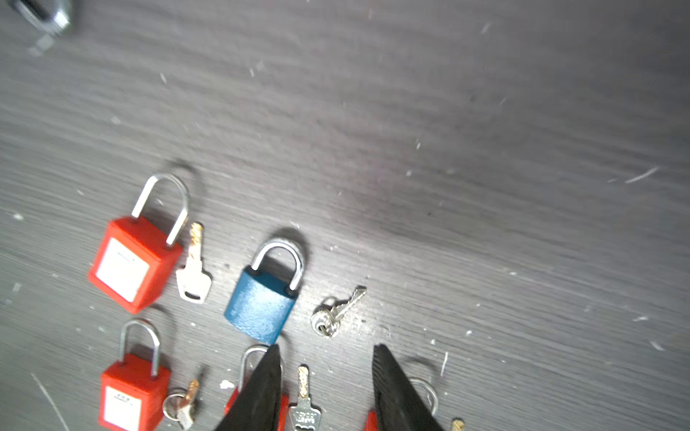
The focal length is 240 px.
the closed blue padlock at (262,305) depth (from camera) = 0.145 m
camera-to-point at (263,87) distance = 0.136 m
dist the closed blue padlock at (262,305) to the point at (241,253) = 0.035 m
the point at (241,253) z-depth = 0.156 m
distance from camera to the point at (141,115) = 0.144 m
the point at (522,237) depth value = 0.139 m
